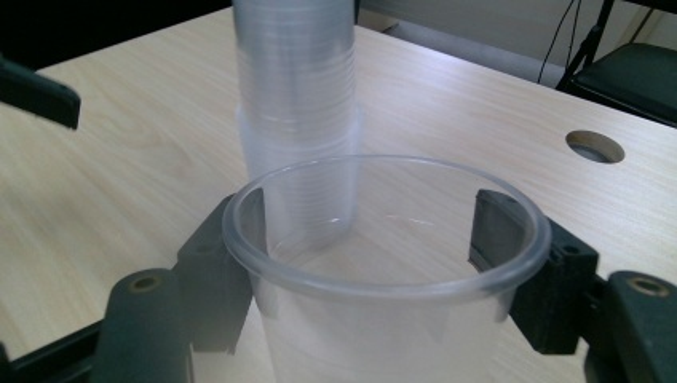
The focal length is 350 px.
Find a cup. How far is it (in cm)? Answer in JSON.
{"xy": [384, 311], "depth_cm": 6.1}
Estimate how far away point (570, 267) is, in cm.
7.1
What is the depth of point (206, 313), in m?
0.074
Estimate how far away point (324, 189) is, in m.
0.133
